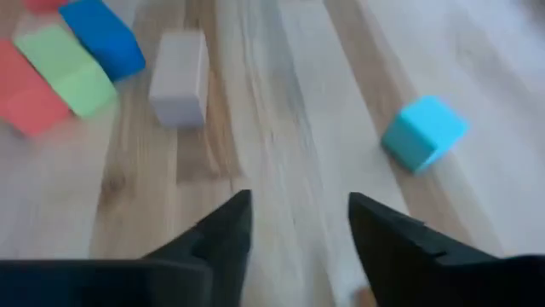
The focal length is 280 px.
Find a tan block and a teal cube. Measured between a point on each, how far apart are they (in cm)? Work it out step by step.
Tan block: at (180, 78), depth ~ 16.9 cm
Teal cube: at (423, 131), depth ~ 15.2 cm
Difference across the image ~ 14.5 cm
Depth difference = 16.9 - 15.2 = 1.7 cm
Distance = sqrt(difference across the image**2 + depth difference**2) = sqrt(14.5**2 + 1.7**2) = 14.6 cm
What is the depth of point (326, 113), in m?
0.195
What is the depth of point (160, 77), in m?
0.169
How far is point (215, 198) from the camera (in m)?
0.160
